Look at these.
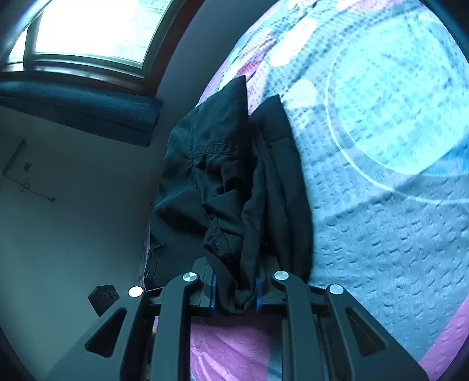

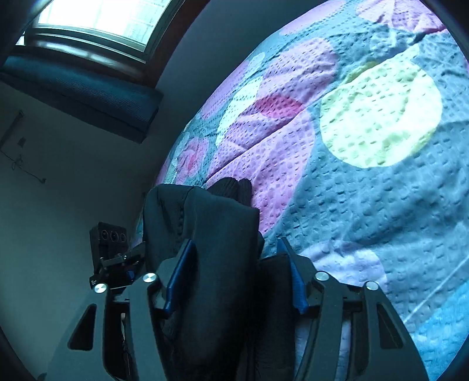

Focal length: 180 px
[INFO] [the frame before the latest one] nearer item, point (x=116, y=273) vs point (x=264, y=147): point (x=264, y=147)
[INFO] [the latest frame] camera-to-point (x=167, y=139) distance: 33 inches
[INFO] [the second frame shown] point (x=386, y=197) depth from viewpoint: 3 inches
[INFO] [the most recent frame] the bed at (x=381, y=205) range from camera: 3 inches
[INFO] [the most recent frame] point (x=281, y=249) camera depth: 5 inches
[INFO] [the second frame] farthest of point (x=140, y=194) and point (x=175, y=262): point (x=140, y=194)
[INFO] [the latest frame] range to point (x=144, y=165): 43 inches
